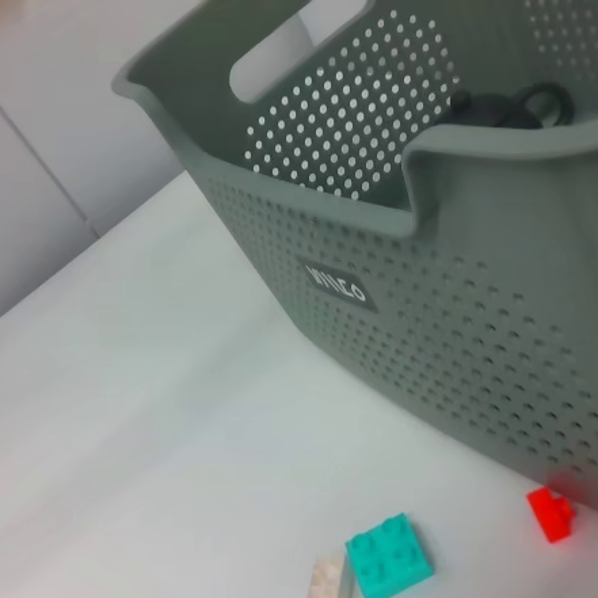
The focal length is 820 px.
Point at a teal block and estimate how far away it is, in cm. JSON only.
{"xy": [388, 559], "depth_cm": 36.3}
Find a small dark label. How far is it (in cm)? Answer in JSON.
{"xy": [336, 284], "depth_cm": 36.2}
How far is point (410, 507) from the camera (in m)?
0.39
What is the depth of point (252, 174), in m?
0.35
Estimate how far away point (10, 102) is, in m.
0.80
